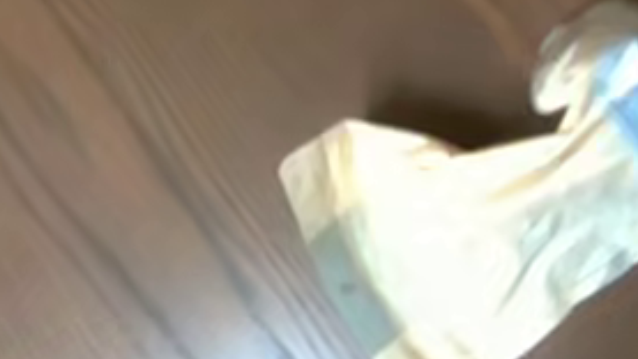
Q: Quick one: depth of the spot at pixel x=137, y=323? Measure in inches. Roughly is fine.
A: 17
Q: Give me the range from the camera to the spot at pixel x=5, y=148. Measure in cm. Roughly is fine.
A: 46
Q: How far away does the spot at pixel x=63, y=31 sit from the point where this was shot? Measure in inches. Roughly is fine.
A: 18
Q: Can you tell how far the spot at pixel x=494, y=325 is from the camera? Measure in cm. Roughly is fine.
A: 39
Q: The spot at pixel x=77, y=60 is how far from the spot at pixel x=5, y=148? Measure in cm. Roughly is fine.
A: 7
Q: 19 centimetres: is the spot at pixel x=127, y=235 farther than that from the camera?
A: Yes
